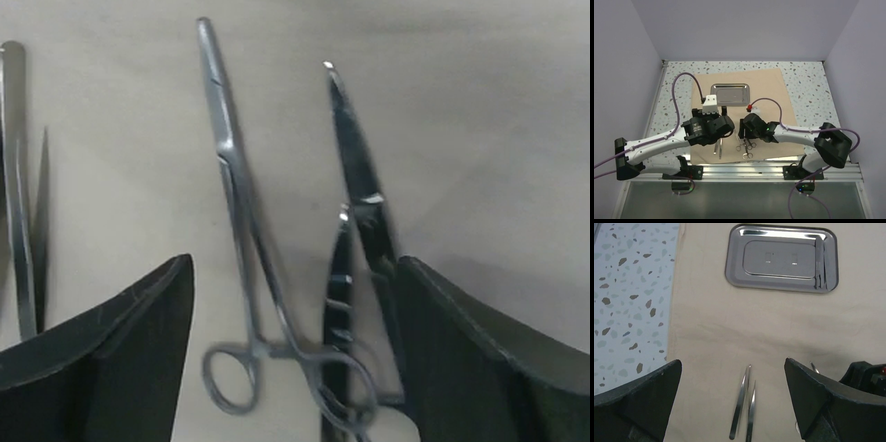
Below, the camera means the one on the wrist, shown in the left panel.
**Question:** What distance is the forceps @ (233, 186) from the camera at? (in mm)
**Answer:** That's 180 mm.

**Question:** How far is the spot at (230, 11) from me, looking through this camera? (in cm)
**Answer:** It's 16.3 cm away.

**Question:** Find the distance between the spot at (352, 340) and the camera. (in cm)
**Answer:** It's 18.0 cm away.

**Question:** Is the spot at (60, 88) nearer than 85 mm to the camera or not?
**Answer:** No

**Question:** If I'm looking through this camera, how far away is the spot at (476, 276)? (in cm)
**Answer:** 15.9 cm, roughly.

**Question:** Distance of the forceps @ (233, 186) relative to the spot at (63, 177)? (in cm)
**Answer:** Just about 7.5 cm.

